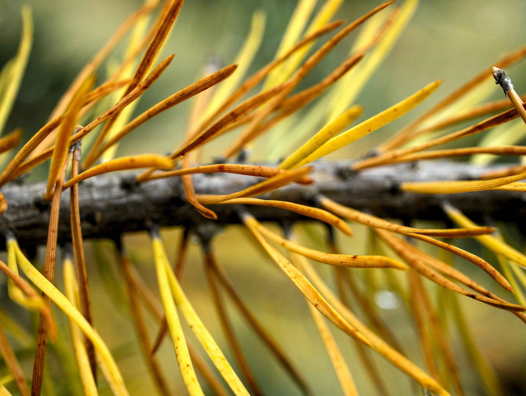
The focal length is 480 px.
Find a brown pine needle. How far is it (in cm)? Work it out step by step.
Pixel: (80, 254)
Edge pixels: (73, 147), (94, 380)
Apparent size = sqrt((94 - 73)^2 + (380 - 147)^2) = 234 px
Actual size: about 3.4 cm
Distance = focal length * actual size / apparent size = 480 * 3.4 / 234 = 7.0 cm
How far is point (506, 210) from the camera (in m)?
0.100
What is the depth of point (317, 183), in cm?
9.7
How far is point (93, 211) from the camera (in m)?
0.087
